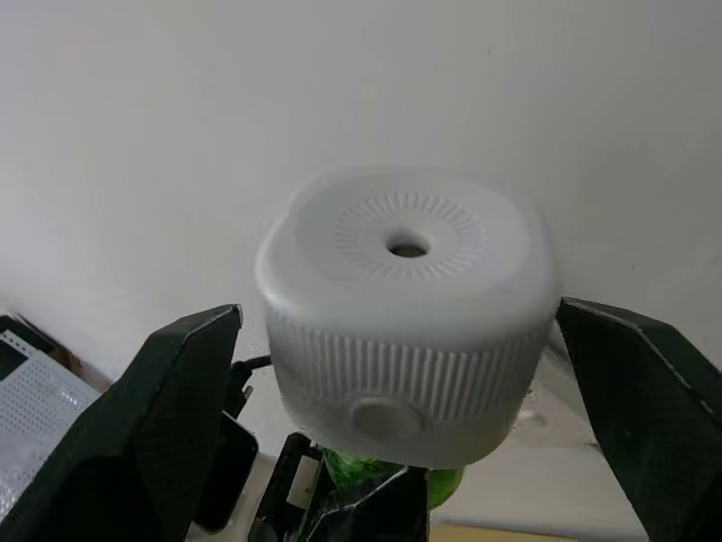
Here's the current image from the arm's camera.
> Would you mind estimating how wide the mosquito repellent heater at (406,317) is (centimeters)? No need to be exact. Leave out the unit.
5
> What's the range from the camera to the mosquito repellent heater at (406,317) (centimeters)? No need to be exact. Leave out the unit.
7
